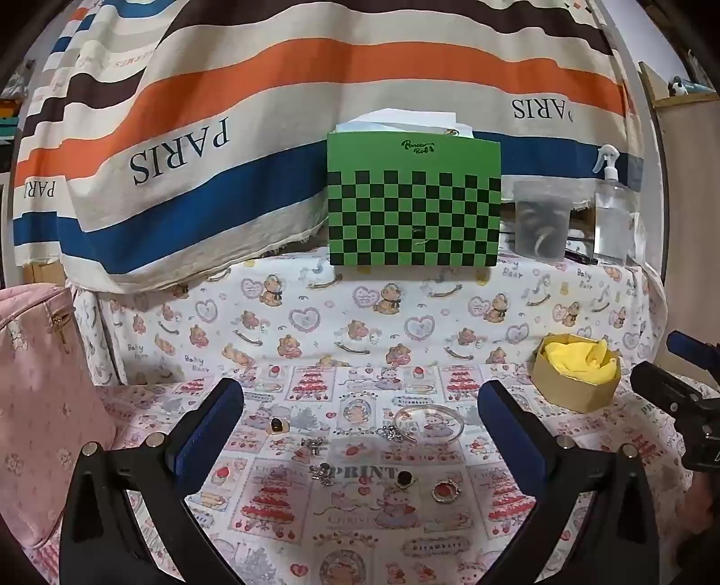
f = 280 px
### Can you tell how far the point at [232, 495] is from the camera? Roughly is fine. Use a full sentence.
The point at [232, 495] lies at roughly 153 millimeters from the camera.

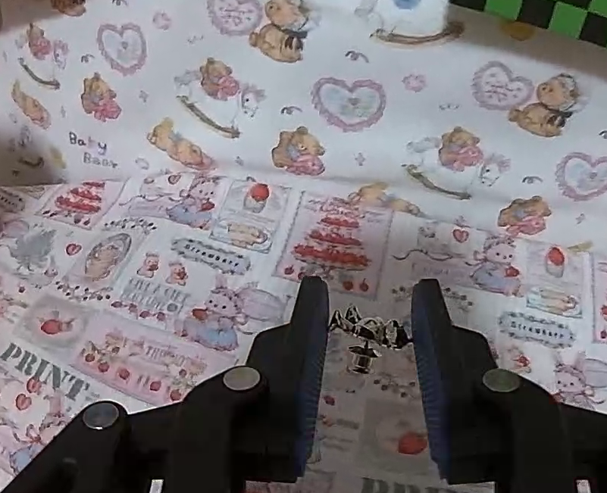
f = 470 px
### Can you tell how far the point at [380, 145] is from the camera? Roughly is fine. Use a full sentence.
The point at [380, 145] lies at roughly 233 millimeters from the camera.

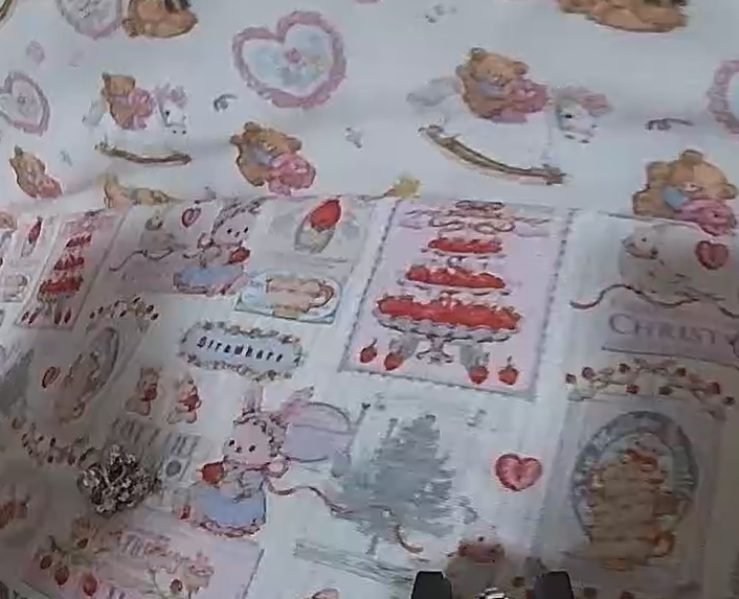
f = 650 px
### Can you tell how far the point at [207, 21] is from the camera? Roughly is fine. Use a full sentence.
The point at [207, 21] lies at roughly 175 millimeters from the camera.

